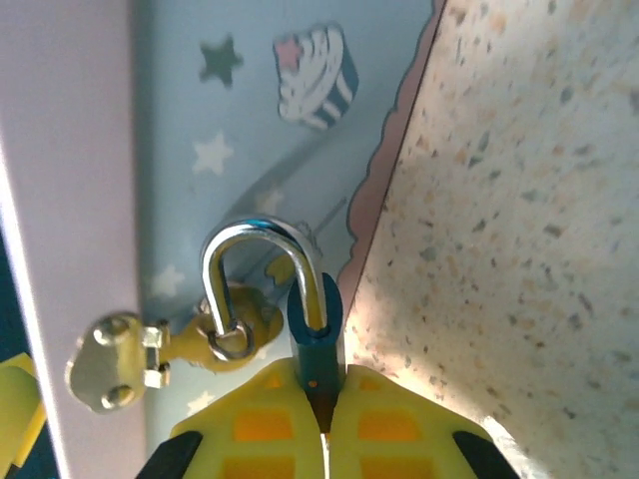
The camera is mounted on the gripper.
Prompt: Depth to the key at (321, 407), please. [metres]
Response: I'd say 0.071 m.

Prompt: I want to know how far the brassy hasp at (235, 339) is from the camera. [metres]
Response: Roughly 0.084 m.

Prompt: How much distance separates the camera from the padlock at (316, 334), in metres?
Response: The depth is 0.076 m.

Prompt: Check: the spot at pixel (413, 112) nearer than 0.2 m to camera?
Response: Yes.

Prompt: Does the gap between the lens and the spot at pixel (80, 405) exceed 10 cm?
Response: No.

